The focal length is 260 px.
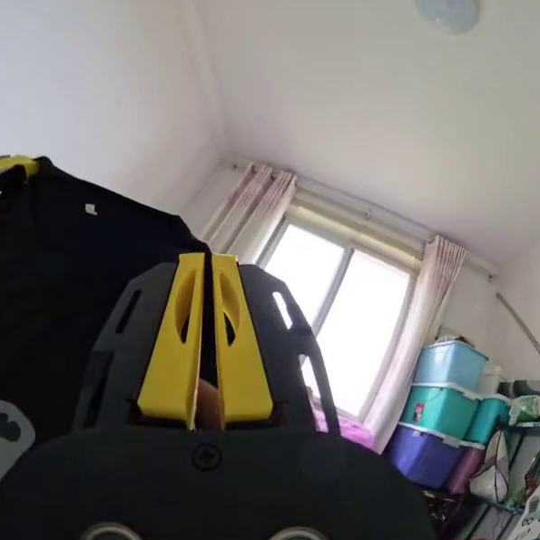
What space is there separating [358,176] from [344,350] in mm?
1733

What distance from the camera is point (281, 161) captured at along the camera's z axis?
276.2cm

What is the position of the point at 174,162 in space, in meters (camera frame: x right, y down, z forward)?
(-0.890, -1.043, 2.225)

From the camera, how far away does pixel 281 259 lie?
2.900 m

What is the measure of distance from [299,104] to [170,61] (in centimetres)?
116.4

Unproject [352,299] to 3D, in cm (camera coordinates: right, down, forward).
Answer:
(88.7, 31.5, 270.9)

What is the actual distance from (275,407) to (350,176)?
2.778m

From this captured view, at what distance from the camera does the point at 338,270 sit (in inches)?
110.45

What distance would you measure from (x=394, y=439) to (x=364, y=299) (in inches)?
55.64

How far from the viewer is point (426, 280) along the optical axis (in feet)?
7.729

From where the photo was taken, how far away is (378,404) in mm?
2040

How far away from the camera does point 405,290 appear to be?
2.695m

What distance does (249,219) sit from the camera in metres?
2.612

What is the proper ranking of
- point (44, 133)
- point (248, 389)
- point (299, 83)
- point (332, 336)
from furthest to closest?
point (332, 336) > point (299, 83) > point (44, 133) > point (248, 389)

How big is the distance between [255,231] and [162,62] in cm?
176.6

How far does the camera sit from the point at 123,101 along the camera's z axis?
4.534 ft

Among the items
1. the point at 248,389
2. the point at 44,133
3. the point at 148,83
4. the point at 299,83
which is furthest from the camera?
the point at 299,83

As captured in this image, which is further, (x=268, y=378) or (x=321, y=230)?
(x=321, y=230)

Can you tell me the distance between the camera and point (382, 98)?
5.361 feet

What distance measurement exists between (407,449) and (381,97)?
100.53 inches

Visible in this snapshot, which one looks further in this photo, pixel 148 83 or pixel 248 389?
pixel 148 83

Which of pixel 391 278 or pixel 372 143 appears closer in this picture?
pixel 372 143

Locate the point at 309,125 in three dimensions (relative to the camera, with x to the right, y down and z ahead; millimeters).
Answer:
(421, -1317, 2179)
